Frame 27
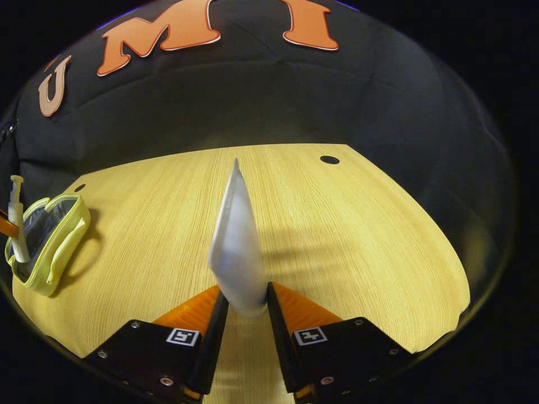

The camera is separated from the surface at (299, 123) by 19.1 inches.
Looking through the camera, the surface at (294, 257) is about 8.7 inches away.
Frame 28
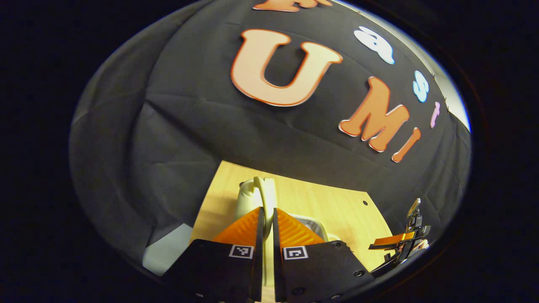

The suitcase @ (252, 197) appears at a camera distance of 8.6 inches.
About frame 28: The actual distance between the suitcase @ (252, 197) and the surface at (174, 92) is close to 21.0 inches.
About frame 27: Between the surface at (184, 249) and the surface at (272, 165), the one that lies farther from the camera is the surface at (272, 165).
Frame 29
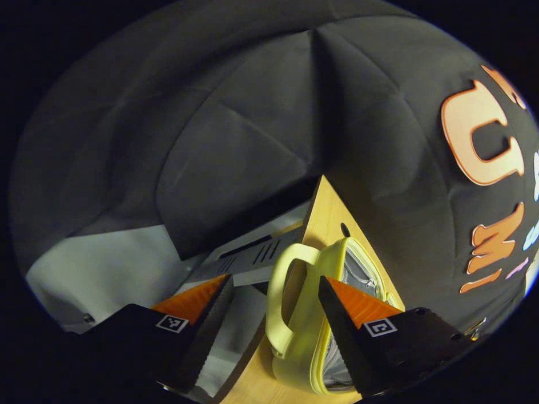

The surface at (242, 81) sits 13.4 inches from the camera.
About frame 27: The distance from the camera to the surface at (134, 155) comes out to 17.9 inches.
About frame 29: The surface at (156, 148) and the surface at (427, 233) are 36.6 inches apart.
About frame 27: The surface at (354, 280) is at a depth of 7.4 inches.
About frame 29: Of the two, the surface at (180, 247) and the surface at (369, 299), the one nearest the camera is the surface at (369, 299).
